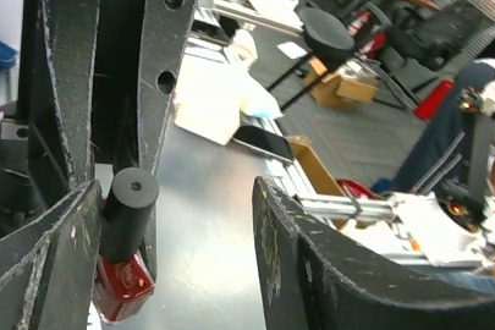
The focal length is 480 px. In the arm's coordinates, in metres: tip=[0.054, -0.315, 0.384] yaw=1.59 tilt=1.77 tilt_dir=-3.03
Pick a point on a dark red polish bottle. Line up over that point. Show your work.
Dark red polish bottle: pixel (124, 285)
Spot straight below the gripper: (138, 249)
Gap right in the image ≈ -0.002 m
Gap up in the image ≈ -0.012 m
Image right, in the arm's axes = (cos(yaw), sin(yaw)) = (cos(1.59), sin(1.59)) = (-0.019, 1.000)
Image up, in the arm's axes = (-sin(yaw), cos(yaw)) = (-1.000, -0.019)
Move = gap right × image right + gap up × image up = -0.002 × (-0.019, 1.000) + (-0.012) × (-1.000, -0.019) = (0.012, -0.002) m
Goal = tip + move = (0.054, -0.315) + (0.012, -0.002) = (0.066, -0.317) m
Distance to move = √(0.012² + (-0.002)²) = 0.012 m
Already lined up (within 0.02 m)? 0.012 < 0.02, so yes
